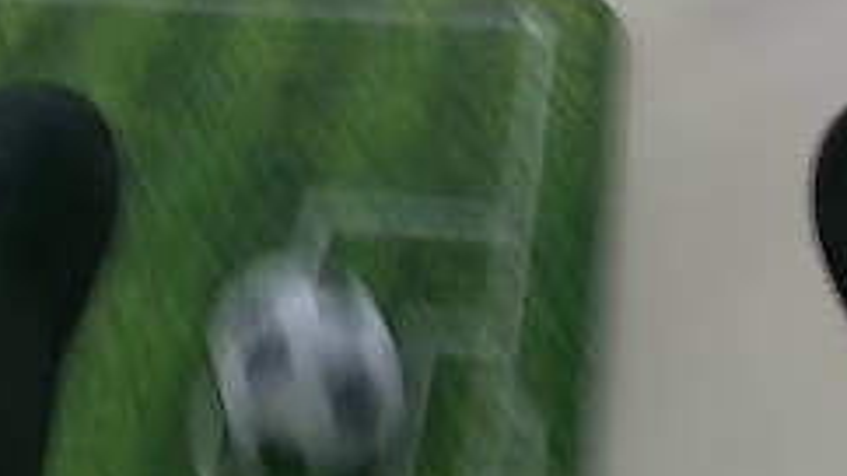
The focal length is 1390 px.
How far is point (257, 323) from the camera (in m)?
0.179
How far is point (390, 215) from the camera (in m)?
0.204
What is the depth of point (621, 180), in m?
0.207
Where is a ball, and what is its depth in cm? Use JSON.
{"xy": [309, 372], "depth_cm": 17.1}
